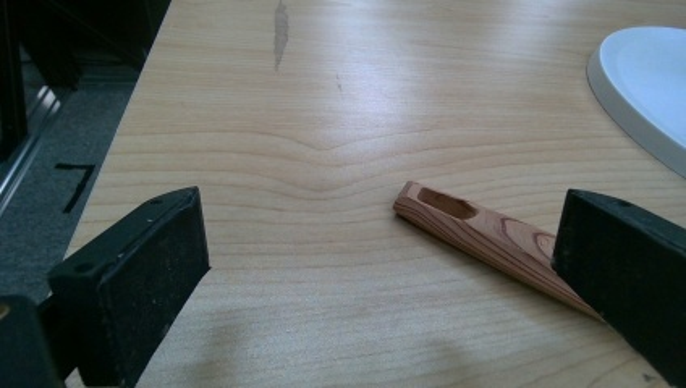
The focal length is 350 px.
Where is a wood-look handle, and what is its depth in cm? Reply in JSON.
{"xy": [500, 240], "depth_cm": 12.6}
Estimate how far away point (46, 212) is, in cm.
83.3
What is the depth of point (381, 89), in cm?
20.0
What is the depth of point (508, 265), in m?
0.125
